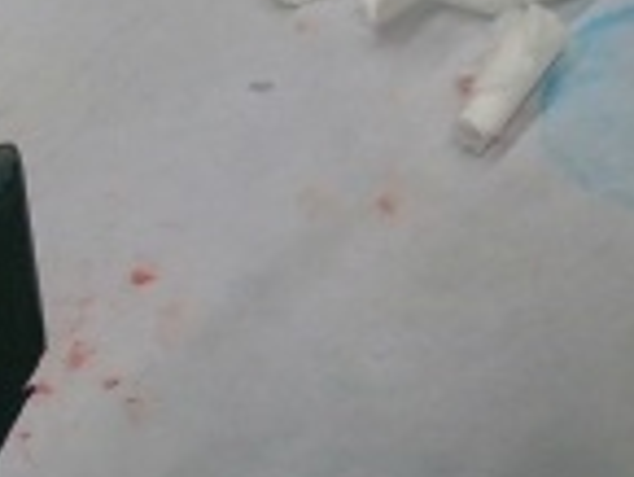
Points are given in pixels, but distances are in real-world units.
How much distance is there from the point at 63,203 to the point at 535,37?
9.7 centimetres

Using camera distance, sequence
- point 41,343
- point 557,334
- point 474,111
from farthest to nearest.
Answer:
point 474,111
point 557,334
point 41,343

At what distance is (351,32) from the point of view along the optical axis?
0.646ft

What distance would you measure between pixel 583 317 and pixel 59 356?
0.292 ft

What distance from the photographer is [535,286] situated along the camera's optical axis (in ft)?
0.494

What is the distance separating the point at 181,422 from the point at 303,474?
0.023 m

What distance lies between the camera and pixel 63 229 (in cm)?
18.4

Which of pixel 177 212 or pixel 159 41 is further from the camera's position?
pixel 159 41

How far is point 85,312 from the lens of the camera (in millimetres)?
170

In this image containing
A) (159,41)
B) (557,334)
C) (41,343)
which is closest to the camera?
(41,343)

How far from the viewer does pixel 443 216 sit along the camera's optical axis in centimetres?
16.3

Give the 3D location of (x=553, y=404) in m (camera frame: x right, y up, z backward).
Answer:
(0.035, -0.024, -0.138)

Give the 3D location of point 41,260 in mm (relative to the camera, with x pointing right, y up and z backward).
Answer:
(-52, -4, -180)

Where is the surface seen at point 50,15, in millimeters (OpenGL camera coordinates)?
(-63, 53, -227)

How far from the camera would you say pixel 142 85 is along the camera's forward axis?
0.667ft

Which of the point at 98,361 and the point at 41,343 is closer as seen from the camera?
the point at 41,343

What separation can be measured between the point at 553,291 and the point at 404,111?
49mm

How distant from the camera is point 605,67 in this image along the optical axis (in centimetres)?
17.4

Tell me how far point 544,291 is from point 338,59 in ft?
0.229

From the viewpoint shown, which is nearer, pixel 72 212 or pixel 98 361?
pixel 98 361

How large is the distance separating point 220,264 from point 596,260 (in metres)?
0.064

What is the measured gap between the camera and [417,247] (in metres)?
0.160

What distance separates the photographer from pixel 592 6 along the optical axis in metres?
0.184
